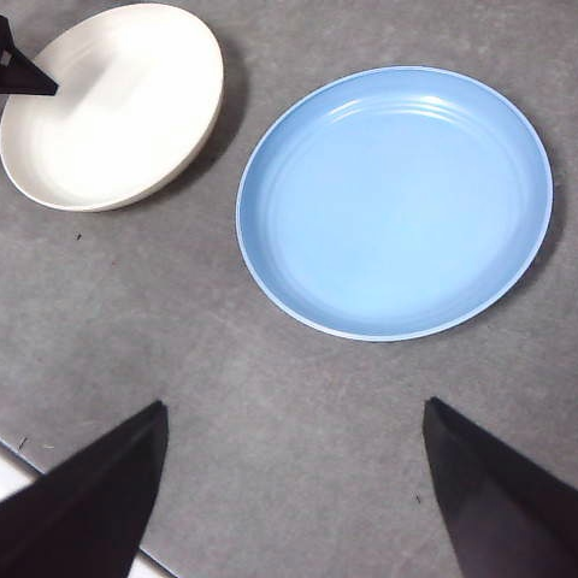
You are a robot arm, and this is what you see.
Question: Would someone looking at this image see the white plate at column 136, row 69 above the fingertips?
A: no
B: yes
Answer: B

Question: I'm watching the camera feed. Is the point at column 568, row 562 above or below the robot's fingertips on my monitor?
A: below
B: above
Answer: A

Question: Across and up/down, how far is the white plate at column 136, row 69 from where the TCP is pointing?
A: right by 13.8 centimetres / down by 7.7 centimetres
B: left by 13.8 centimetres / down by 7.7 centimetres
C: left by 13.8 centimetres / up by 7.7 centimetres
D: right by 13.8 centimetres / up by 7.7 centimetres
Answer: C

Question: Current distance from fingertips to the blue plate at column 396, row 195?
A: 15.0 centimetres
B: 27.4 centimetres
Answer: B

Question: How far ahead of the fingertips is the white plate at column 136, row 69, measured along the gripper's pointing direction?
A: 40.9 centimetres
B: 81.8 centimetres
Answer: A

